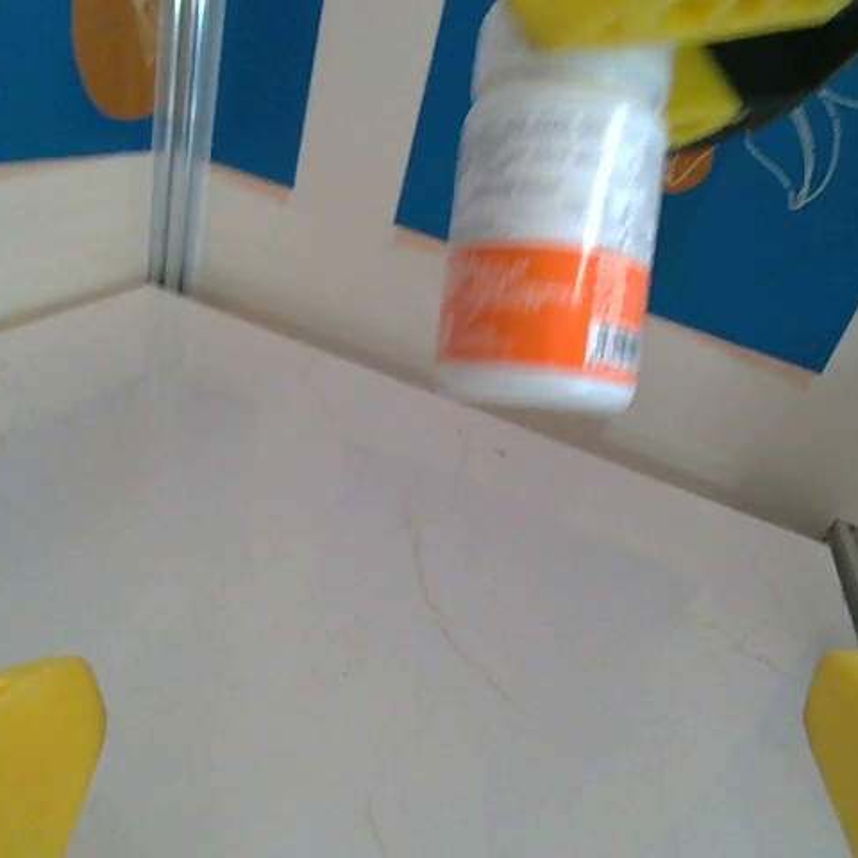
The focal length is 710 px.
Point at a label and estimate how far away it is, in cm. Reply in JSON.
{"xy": [524, 304], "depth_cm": 13.6}
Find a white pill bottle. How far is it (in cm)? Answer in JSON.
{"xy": [565, 129], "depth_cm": 13.4}
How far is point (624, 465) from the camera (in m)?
0.701
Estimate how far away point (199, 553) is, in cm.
41.4
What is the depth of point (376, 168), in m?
0.669
